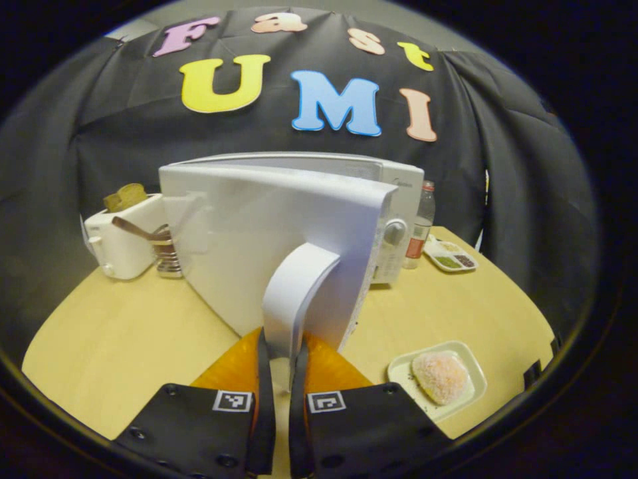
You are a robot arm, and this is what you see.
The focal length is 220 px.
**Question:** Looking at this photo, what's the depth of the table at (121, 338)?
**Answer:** 19.2 cm

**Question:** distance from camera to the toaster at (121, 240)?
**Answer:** 30.2 cm

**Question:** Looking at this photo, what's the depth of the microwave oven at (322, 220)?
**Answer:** 10.5 cm

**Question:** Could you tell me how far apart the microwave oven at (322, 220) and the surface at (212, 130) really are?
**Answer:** 76.1 cm

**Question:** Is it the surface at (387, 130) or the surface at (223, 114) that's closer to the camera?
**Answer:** The surface at (223, 114)

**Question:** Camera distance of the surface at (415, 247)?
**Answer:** 47.0 cm

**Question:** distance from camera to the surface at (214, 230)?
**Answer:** 17.8 cm

